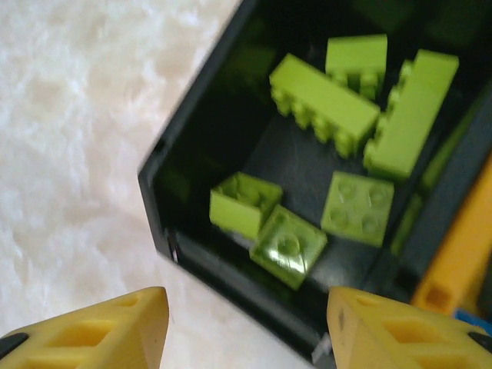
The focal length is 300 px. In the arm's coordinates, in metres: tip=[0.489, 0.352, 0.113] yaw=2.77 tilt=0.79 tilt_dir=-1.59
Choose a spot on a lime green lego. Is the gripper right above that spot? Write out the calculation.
Lime green lego: at (289, 246)
Where the gripper would land: (287, 292)
Offset right in the image ≈ 0.000 m
Offset up in the image ≈ 0.022 m
Image right, in the arm's axes = (cos(yaw), sin(yaw)) = (cos(2.77), sin(2.77)) = (-0.932, 0.363)
Image up, in the arm's axes = (-sin(yaw), cos(yaw)) = (-0.363, -0.932)
Move = offset right × image right + offset up × image up = 0.000 × (-0.932, 0.363) + 0.022 × (-0.363, -0.932) = (-0.008, -0.021) m
New position = tip + move = (0.489, 0.352) + (-0.008, -0.021) = (0.481, 0.331) m
Distance to move = √((-0.008)² + (-0.021)²) = 0.022 m
Lined up (within 0.02 m)? 0.022 ≥ 0.02, so no
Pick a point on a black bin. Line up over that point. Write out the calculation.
Black bin: at (226, 130)
Where the gripper would land: (287, 292)
Offset right in the image ≈ -0.028 m
Offset up in the image ≈ 0.086 m
Image right, in the arm's axes = (cos(yaw), sin(yaw)) = (cos(2.77), sin(2.77)) = (-0.932, 0.363)
Image up, in the arm's axes = (-sin(yaw), cos(yaw)) = (-0.363, -0.932)
Move = offset right × image right + offset up × image up = -0.028 × (-0.932, 0.363) + 0.086 × (-0.363, -0.932) = (-0.005, -0.090) m
New position = tip + move = (0.489, 0.352) + (-0.005, -0.090) = (0.484, 0.262) m
Distance to move = √((-0.005)² + (-0.090)²) = 0.090 m
Lined up already (within 0.02 m)? 0.090 ≥ 0.02, so no
